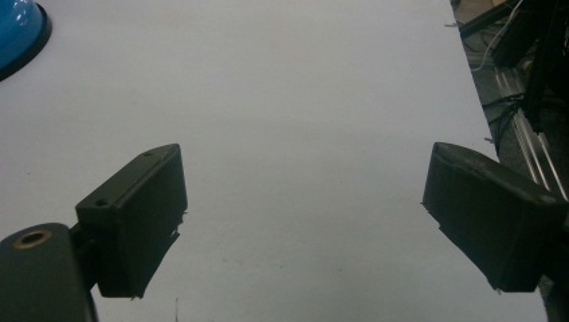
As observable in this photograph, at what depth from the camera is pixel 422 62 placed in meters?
0.23

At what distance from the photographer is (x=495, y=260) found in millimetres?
71

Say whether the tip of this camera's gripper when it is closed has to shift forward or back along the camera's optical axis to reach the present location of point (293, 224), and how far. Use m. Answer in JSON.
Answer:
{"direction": "forward", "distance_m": 0.042}

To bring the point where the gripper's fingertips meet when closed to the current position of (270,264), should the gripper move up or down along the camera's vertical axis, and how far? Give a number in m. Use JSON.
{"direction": "down", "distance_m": 0.045}

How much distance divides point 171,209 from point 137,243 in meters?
0.02

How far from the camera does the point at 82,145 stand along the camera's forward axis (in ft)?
0.61

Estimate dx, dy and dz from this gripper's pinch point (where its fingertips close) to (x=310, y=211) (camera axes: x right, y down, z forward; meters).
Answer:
(0.006, 0.021, 0.046)

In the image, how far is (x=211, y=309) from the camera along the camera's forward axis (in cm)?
13.3

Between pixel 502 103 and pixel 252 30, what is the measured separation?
136.2cm

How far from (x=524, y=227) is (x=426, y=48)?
0.685 ft

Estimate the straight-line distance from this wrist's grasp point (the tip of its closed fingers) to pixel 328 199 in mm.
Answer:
55

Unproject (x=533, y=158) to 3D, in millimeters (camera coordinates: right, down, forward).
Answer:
(922, -6, 1070)

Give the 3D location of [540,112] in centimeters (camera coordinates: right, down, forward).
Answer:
(100.2, -19.1, 113.2)

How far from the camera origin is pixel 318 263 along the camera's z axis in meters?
0.14

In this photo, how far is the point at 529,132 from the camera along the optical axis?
113.1cm

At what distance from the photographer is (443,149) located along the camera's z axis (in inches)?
3.47

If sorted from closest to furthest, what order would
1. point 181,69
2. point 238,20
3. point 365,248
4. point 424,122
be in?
point 365,248
point 424,122
point 181,69
point 238,20

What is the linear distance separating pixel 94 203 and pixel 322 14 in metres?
0.26

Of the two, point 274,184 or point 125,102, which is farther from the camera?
point 125,102

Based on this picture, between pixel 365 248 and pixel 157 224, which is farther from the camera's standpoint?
pixel 365 248

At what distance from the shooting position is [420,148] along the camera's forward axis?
0.18m

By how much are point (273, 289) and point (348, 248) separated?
42 millimetres

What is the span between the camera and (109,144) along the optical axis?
188 millimetres

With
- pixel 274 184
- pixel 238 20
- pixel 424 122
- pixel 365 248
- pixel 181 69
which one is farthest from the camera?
pixel 238 20

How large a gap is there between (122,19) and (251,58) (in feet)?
0.45

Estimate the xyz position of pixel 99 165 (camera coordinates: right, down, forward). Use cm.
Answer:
(-11.4, 0.3, 17.9)

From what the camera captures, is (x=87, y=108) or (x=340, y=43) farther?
(x=340, y=43)
